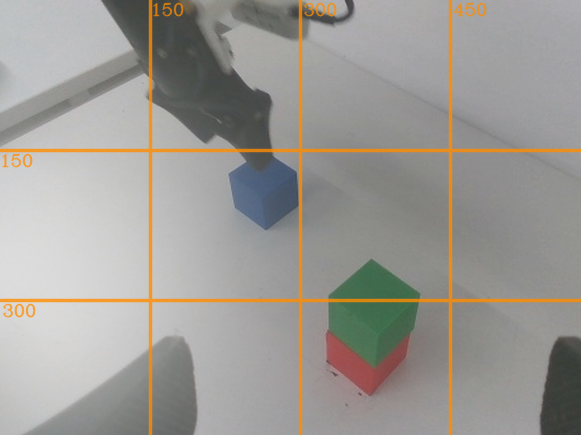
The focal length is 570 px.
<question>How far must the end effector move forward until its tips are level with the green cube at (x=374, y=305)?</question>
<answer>Approximately 27.5 cm.</answer>
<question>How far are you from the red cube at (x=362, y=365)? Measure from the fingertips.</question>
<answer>That's about 34.9 cm.</answer>
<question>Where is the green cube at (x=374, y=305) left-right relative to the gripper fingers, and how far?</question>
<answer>It's 1.8 cm to the right.</answer>
